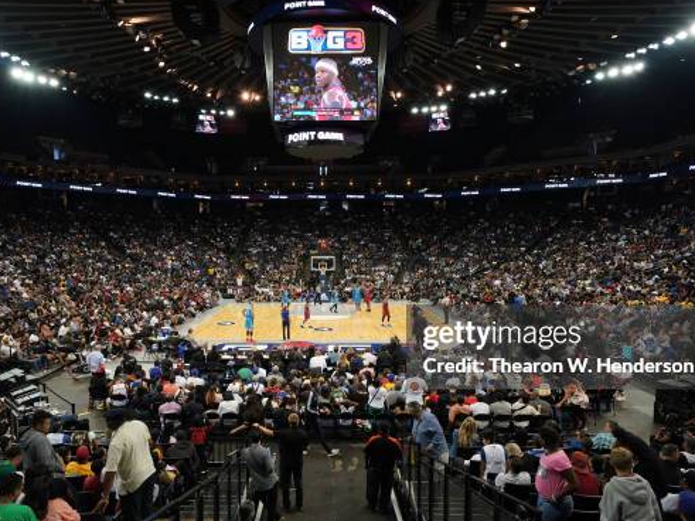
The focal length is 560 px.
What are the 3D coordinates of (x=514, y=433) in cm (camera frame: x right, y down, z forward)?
(271, 282, 926)

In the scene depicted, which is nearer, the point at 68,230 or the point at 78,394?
the point at 78,394

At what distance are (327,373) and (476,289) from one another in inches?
781

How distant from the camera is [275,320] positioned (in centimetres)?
2850

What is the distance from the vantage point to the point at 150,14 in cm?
2106

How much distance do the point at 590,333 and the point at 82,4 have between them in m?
19.6

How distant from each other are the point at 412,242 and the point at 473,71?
59.2 ft

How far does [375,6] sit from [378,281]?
2235 centimetres

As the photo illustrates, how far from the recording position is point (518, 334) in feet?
33.3

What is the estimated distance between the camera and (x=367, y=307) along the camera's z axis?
3119cm

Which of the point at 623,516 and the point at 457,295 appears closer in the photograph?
the point at 623,516

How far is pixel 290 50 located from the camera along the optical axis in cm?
1984

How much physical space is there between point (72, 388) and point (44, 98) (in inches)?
1275

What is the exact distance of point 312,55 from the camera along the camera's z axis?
65.8 ft

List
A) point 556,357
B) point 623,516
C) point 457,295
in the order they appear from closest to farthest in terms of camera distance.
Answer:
point 623,516, point 556,357, point 457,295

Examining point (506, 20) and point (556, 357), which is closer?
point (556, 357)

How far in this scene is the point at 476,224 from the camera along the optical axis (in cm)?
4672

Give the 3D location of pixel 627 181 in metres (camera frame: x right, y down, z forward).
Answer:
(19.31, -5.43, 39.26)

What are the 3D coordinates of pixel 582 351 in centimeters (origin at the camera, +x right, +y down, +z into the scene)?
(407, 158, 991)

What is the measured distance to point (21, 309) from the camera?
22299mm

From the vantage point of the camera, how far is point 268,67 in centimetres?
2069

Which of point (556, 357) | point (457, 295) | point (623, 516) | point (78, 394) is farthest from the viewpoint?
point (457, 295)

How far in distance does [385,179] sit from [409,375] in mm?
39409
